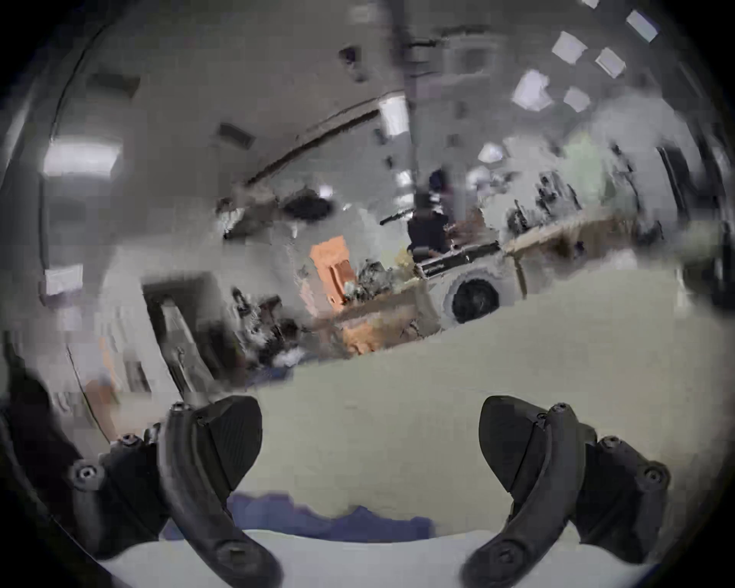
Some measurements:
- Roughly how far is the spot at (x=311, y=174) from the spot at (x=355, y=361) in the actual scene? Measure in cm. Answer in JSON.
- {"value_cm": 836}
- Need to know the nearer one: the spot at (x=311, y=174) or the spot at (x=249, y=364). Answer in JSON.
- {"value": "spot at (x=249, y=364)"}
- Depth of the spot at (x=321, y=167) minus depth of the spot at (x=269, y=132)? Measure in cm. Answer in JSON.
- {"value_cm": 324}
